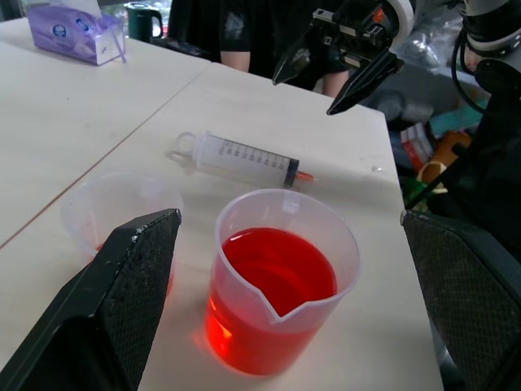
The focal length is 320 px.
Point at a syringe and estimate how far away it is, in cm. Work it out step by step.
Location: (210, 151)
Edge pixels: (177, 143), (311, 182)
Size in the image = √((311 - 177)² + (182 - 143)²) = 140 px
Real size ≈ 18.7 cm
Distance = focal length · real size / size in the image = 320 · 18.7 / 140 = 42.7 cm
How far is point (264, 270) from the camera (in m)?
0.253
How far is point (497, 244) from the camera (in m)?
0.070
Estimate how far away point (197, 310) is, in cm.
26.0
